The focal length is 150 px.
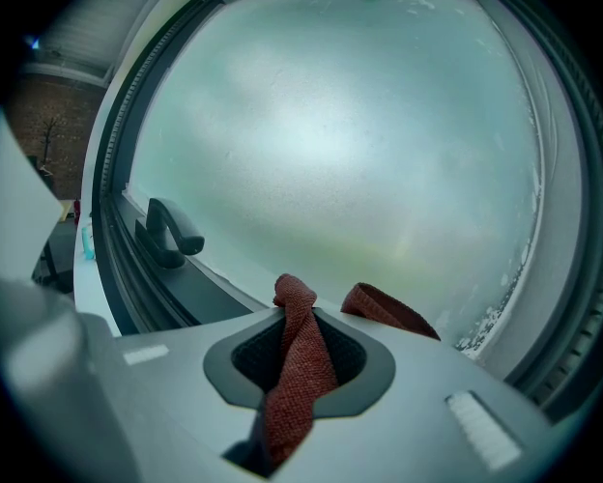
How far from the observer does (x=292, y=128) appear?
0.327ft

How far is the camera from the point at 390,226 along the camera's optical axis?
90 millimetres

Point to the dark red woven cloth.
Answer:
(296, 383)

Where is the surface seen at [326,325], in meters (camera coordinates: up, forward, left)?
(-0.051, 0.081, -0.015)

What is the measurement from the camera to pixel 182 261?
134 mm

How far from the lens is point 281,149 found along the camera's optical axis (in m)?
0.105

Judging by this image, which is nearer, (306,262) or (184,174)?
(306,262)

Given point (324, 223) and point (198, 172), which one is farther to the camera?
point (198, 172)

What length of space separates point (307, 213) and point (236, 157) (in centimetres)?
8.8

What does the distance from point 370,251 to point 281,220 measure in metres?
0.070

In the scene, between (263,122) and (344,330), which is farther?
(263,122)

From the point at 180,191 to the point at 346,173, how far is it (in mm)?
196

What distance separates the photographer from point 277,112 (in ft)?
0.330

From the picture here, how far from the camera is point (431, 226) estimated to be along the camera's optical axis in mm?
80

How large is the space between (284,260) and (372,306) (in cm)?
7.3

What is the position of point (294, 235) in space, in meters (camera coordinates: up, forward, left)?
(0.005, 0.112, 0.006)

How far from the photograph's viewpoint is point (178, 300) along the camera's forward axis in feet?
0.323

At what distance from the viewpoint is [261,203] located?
0.117 metres
